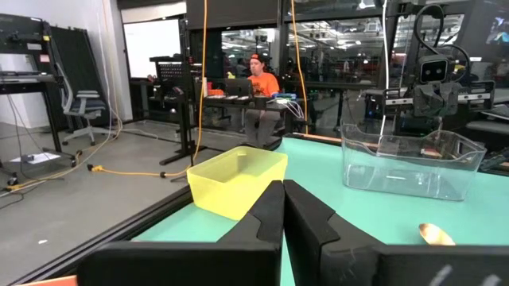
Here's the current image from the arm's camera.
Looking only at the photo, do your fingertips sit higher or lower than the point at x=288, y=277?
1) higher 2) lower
1
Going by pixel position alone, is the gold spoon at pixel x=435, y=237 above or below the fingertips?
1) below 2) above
1
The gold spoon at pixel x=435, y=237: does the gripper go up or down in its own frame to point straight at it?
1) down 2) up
1
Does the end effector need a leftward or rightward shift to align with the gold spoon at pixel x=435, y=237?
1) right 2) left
1
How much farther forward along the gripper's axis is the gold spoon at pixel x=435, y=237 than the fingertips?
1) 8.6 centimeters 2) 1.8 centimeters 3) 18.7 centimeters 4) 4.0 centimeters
3
